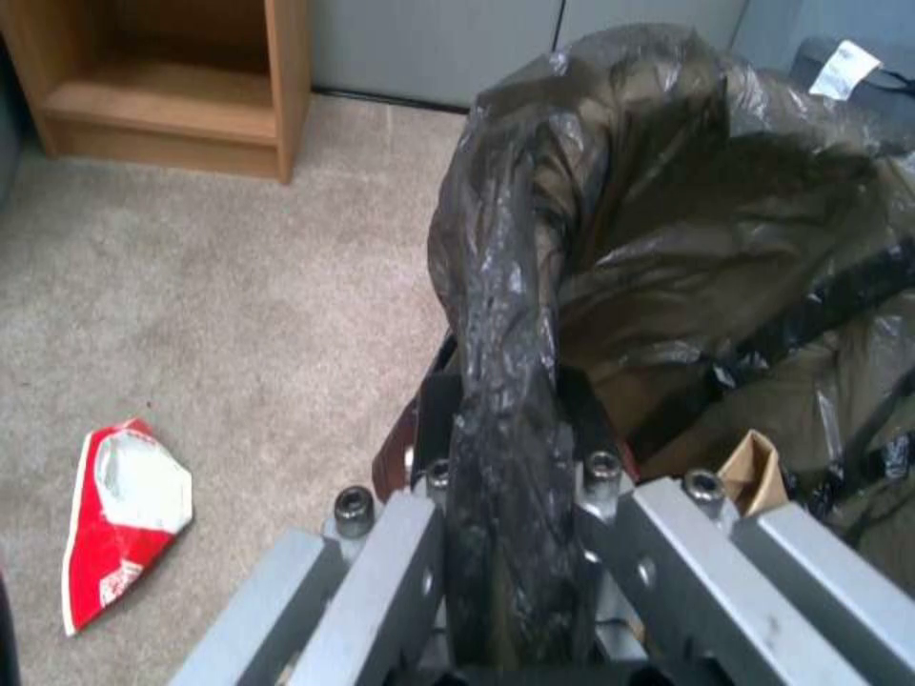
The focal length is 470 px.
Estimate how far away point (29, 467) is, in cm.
52.7
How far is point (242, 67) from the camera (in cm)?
101.6
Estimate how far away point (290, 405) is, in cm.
63.6
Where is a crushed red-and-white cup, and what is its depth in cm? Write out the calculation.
Location: (120, 520)
Endpoints: (70, 522), (174, 538)
Size in pixels = √((174 - 70)² + (538 - 522)²) = 105 px
Actual size ≈ 11.1 cm
Distance from the camera = focal length × actual size / size in pixels = 470 × 11.1 / 105 = 49.7 cm
